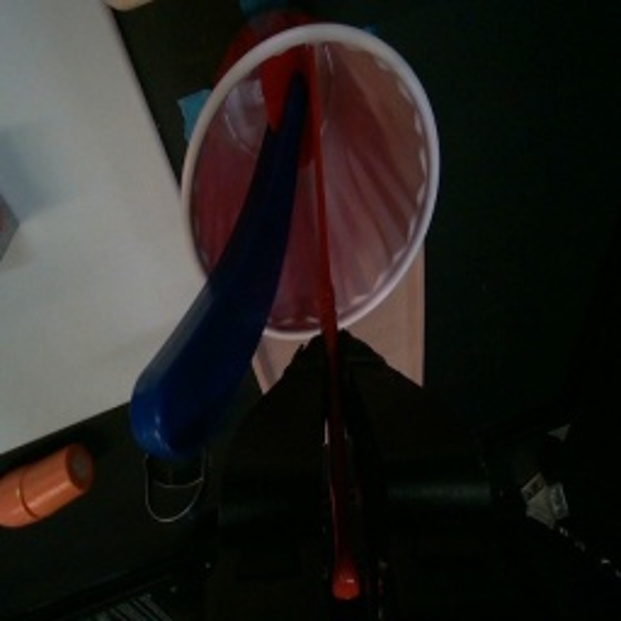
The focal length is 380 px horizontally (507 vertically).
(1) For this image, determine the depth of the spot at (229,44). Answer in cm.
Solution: 20.7
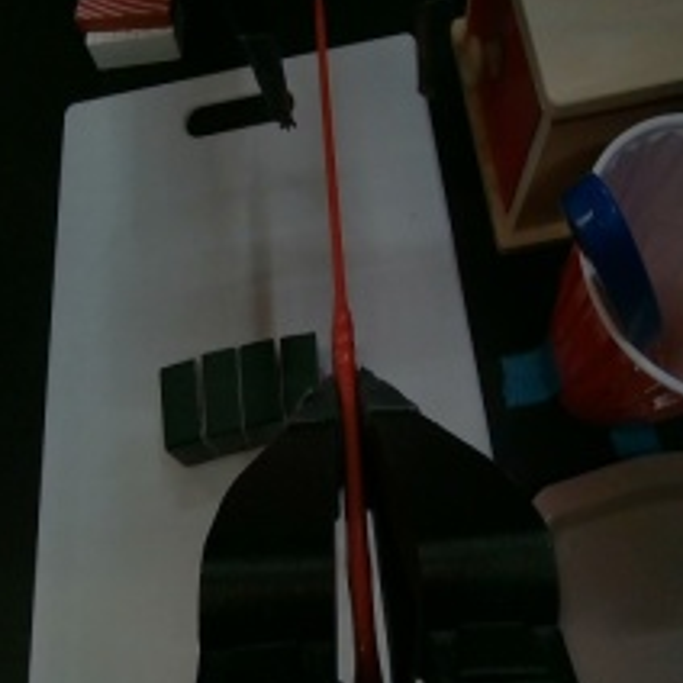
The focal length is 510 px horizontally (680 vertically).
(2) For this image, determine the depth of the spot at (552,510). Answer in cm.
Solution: 27.3
